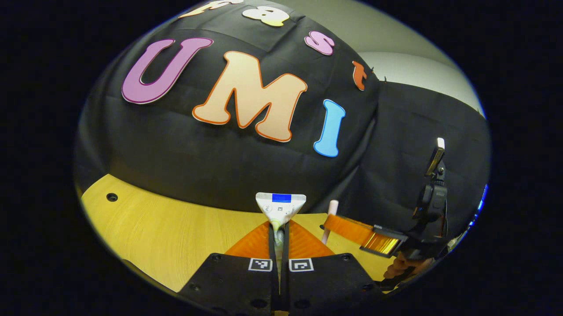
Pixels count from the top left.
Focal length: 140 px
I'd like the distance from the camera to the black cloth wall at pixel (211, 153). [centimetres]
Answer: 39.6 centimetres
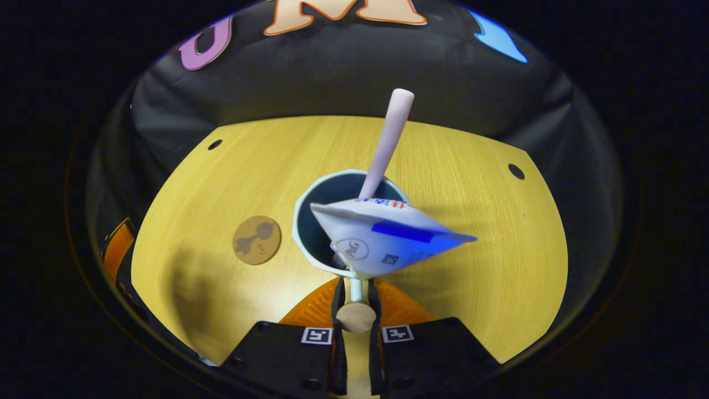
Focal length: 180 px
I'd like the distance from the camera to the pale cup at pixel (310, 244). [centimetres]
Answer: 12.6 centimetres
